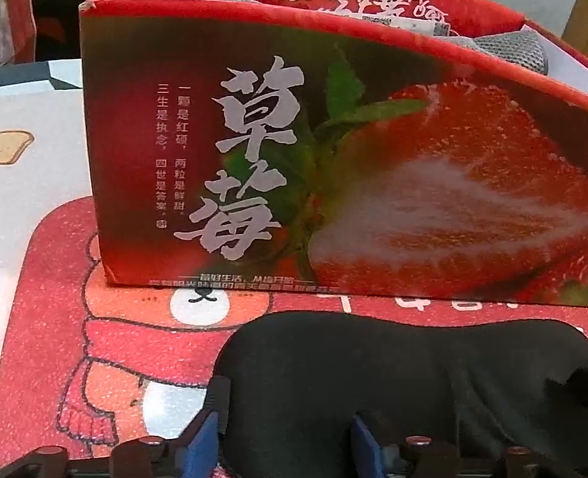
> what's the real distance point column 125, row 41 to point column 131, row 376
The direct distance between point column 125, row 41 and point column 131, row 376 works out to 12.6 cm.
> Tell me the distance between point column 505, row 309 and point column 506, row 65.
The distance from point column 505, row 309 to point column 506, row 65 is 14.8 cm.
> I want to know how far point column 173, row 391 is from the camera.
The z-distance from the camera to point column 173, row 391 is 17.2 cm.
> Depth reading at point column 505, row 309?
The range from the camera to point column 505, row 309 is 24.5 cm.
> closer one? point column 125, row 41 / point column 586, row 168
When point column 125, row 41 and point column 586, row 168 are compared by distance to the camera, the closer is point column 125, row 41.
> Which sits closer to the camera, point column 131, row 376 or point column 506, row 65, in this frame?
The nearer to the camera, of point column 131, row 376 and point column 506, row 65, is point column 506, row 65.
> the depth at point column 351, row 144?
From the lens, point column 351, row 144 is about 16.7 cm away.
